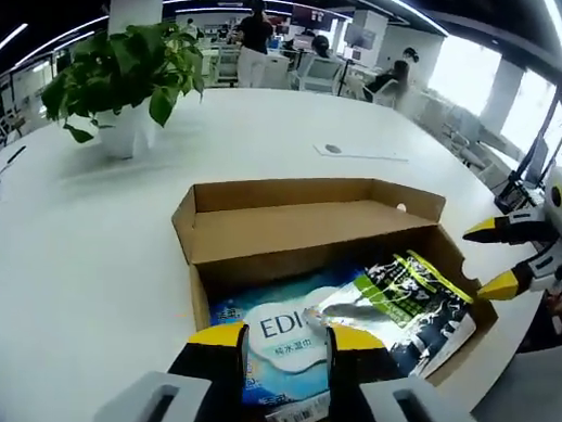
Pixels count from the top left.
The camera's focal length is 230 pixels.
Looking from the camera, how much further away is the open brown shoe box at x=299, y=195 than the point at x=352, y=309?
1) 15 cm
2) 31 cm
1
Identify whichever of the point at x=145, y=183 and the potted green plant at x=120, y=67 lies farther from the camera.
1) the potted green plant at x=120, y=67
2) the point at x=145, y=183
2
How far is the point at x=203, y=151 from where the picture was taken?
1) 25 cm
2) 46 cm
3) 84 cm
2
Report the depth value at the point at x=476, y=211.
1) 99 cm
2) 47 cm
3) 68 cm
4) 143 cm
2
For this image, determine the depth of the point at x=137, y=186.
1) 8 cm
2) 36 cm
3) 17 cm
2
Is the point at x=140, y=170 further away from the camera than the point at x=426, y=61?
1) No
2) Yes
1
